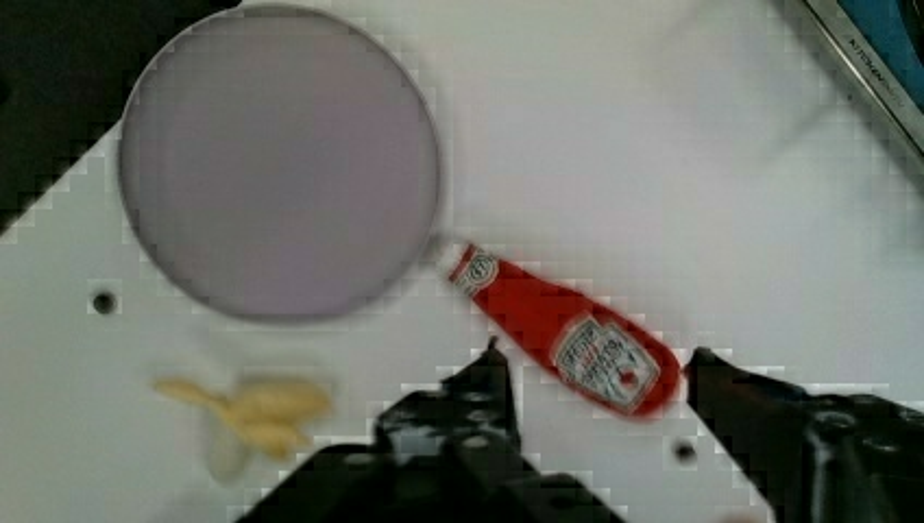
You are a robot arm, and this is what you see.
> Compared to 6 inches, is the small red plastic ketchup bottle wider? Yes or no?
no
> Work out how long the small red plastic ketchup bottle is. Answer in inches. A rough figure will do.
8
> Tell me the distance from the viewpoint to the small red plastic ketchup bottle. Answer in inches. A rough figure will do.
20
